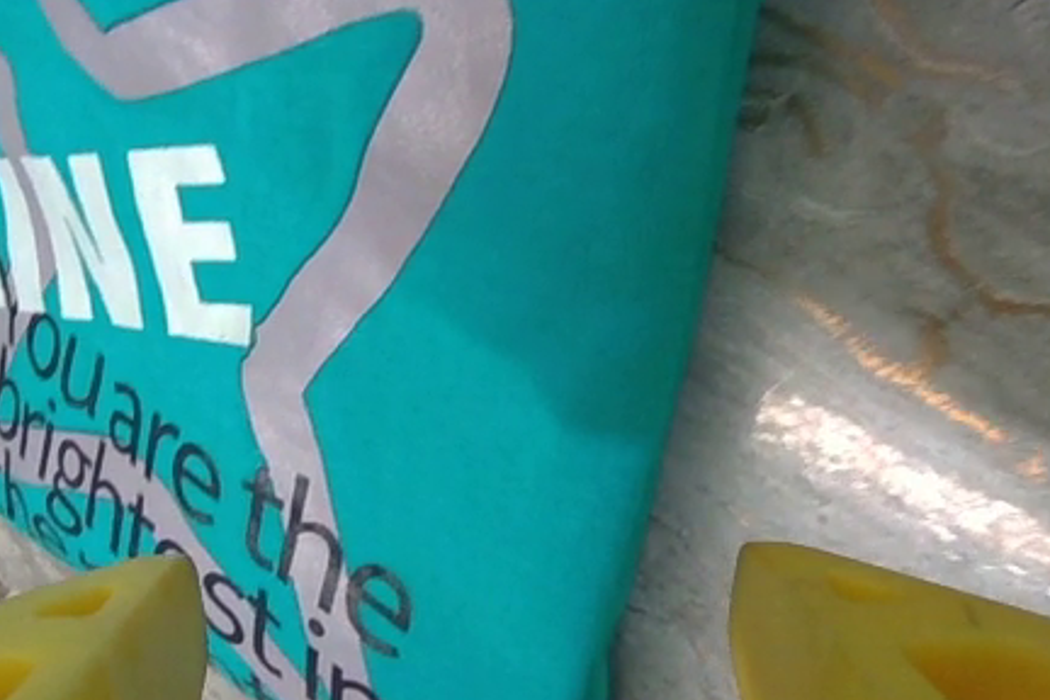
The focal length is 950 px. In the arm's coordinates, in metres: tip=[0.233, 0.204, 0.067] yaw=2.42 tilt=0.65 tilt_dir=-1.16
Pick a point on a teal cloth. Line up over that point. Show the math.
Teal cloth: at (285, 10)
Going straight down, the gripper lands at: (622, 468)
Error right in the picture ≈ -0.048 m
Error up in the picture ≈ 0.059 m
Picture right, in the arm's axes = (cos(yaw), sin(yaw)) = (cos(2.42), sin(2.42)) = (-0.751, 0.661)
Picture up, in the arm's axes = (-sin(yaw), cos(yaw)) = (-0.661, -0.751)
Move = error right × picture right + error up × picture up = -0.048 × (-0.751, 0.661) + 0.059 × (-0.661, -0.751) = (-0.003, -0.076) m
Target = tip + move = (0.233, 0.204) + (-0.003, -0.076) = (0.230, 0.128) m
Distance to move = √((-0.003)² + (-0.076)²) = 0.076 m
Lined up already (within 0.02 m)? 0.076 ≥ 0.02, so no
